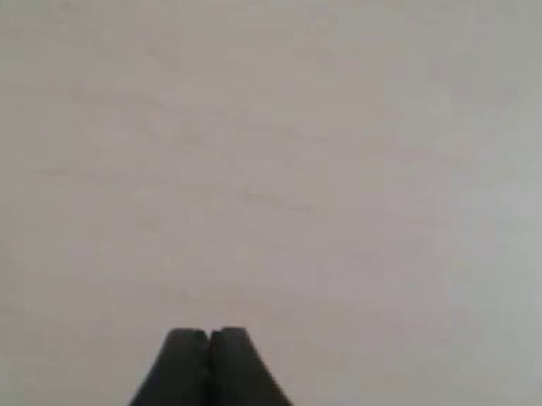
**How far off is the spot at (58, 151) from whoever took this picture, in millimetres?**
About 162 millimetres

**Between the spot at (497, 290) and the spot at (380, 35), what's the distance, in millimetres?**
About 78 millimetres

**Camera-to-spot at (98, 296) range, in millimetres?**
About 171 millimetres

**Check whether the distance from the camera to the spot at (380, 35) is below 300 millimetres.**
Yes

